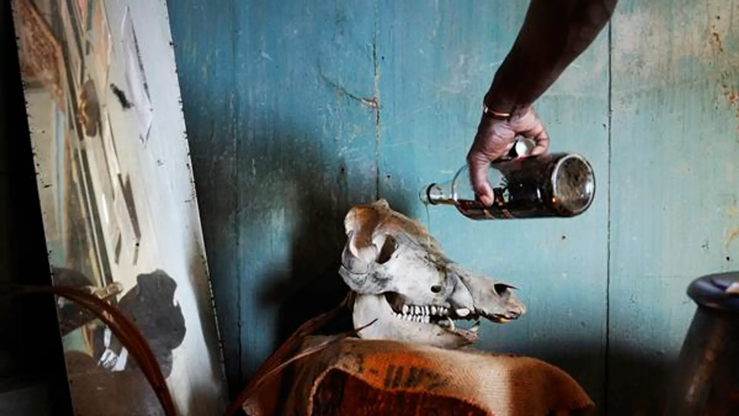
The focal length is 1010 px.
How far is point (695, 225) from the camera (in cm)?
178.0
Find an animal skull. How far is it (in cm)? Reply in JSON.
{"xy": [415, 283], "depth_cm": 154.4}
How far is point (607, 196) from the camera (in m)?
1.782
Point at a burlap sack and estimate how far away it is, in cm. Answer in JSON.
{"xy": [415, 384], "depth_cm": 139.4}
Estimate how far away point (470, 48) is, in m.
1.788
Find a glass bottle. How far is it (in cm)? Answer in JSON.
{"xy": [522, 187], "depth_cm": 151.4}
